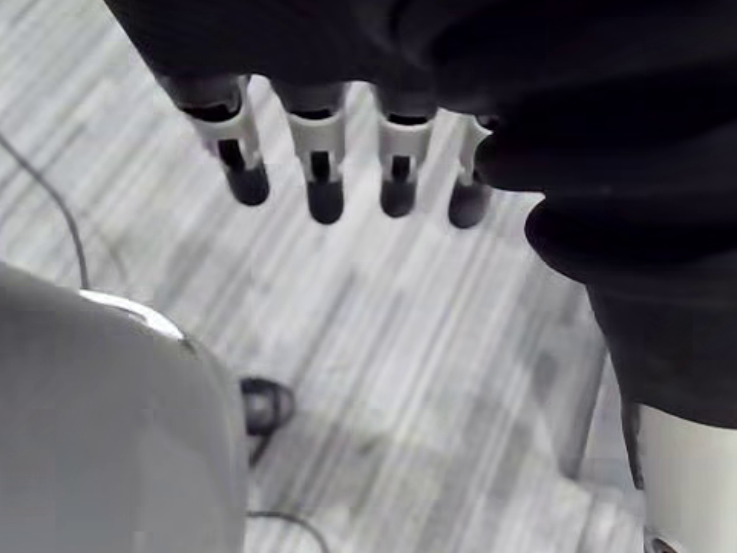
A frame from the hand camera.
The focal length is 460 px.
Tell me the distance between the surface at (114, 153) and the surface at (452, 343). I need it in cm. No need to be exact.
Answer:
~52 cm
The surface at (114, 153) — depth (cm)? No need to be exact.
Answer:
~63 cm
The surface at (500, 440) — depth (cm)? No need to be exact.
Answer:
~60 cm
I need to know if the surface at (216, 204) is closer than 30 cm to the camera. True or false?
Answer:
false
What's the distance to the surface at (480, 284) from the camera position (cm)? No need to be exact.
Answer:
~67 cm
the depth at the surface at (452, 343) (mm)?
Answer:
~632 mm
